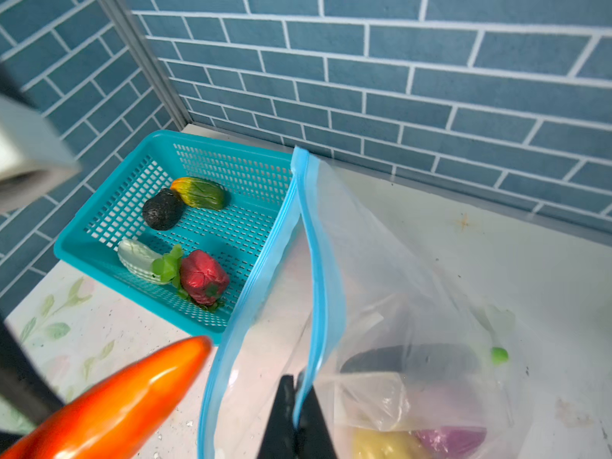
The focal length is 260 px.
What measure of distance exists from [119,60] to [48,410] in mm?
677

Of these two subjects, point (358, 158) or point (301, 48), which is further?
point (358, 158)

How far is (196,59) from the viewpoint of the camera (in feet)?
1.726

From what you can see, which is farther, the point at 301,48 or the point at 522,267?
the point at 301,48

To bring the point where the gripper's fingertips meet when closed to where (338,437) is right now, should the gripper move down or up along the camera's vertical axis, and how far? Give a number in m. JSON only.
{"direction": "down", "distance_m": 0.141}

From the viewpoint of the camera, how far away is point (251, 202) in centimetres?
48.8

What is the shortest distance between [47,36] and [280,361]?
638 millimetres

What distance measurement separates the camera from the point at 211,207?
18.89 inches

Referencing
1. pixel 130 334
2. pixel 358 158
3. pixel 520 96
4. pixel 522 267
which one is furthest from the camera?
pixel 358 158

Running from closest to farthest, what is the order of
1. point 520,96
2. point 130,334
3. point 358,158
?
point 520,96 → point 130,334 → point 358,158

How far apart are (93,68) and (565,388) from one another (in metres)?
0.871

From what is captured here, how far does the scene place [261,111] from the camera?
54.7cm

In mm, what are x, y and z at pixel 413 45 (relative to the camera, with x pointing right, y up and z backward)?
(129, 209, -331)

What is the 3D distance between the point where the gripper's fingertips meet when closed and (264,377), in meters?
0.282

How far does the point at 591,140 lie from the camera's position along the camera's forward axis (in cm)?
32.0

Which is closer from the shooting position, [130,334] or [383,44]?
[383,44]

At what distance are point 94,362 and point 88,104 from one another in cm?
46.5

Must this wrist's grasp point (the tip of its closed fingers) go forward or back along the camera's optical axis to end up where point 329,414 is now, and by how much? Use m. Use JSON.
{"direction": "forward", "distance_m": 0.147}

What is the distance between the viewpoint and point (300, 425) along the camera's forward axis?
6.9cm

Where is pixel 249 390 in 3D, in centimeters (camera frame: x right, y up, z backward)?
(-7.6, -20.0, -33.0)

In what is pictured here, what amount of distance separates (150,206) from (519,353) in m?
0.576

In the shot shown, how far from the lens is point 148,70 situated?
0.580 m

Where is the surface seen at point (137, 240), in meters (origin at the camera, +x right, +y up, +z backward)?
(-0.322, -0.020, -0.476)

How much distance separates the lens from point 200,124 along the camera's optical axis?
0.687 metres

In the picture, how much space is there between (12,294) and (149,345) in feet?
1.192

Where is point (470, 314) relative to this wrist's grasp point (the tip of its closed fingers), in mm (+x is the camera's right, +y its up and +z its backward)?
(217, -49, -250)

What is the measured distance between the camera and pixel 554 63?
285mm
